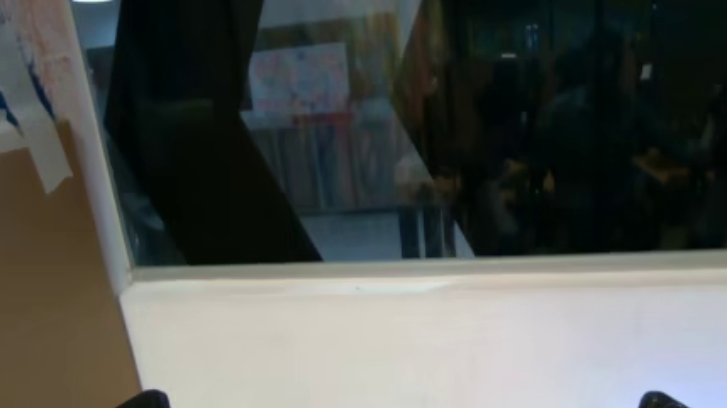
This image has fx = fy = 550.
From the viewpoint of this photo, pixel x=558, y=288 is 0.649 meters away.
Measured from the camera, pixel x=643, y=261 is 0.637 meters away.
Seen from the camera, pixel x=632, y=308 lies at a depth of 0.632 meters.
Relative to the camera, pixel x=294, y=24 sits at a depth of 0.704 meters.
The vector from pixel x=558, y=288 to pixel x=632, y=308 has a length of 0.090 meters.
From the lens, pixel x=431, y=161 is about 0.697 meters away.
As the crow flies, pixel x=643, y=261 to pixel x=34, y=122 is 0.758 meters.
